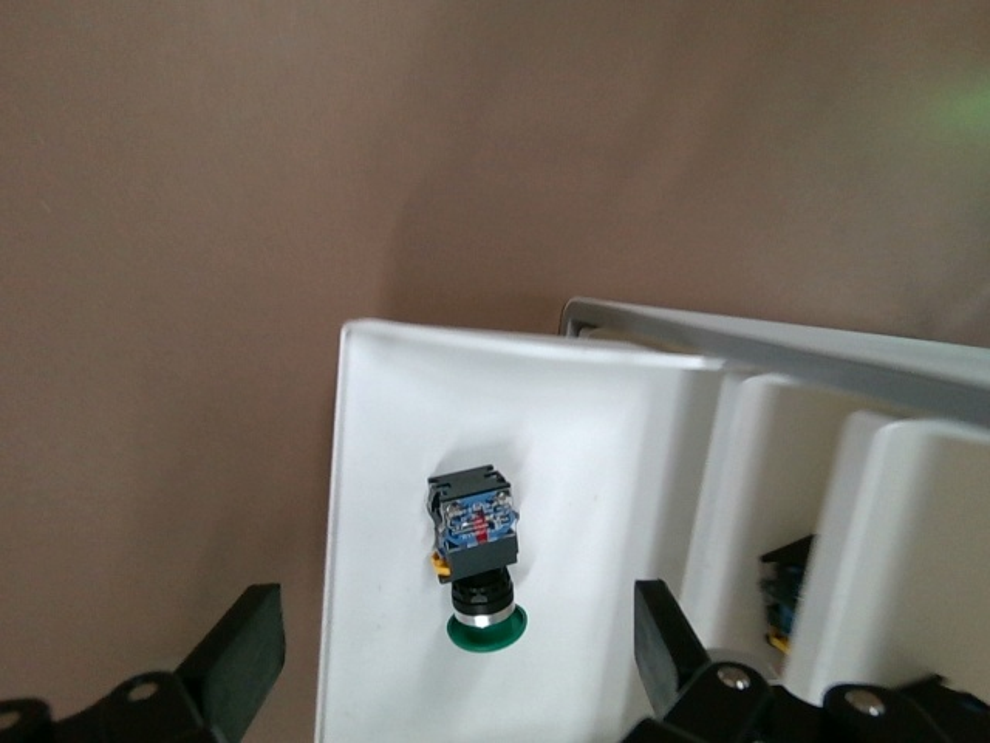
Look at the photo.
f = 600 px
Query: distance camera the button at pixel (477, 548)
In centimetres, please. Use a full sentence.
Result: The distance between the lens and the button at pixel (477, 548) is 26.0cm.
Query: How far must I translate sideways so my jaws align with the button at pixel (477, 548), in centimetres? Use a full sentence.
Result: Lining my fingers up with the button at pixel (477, 548) takes a sideways move of 0.2cm right.
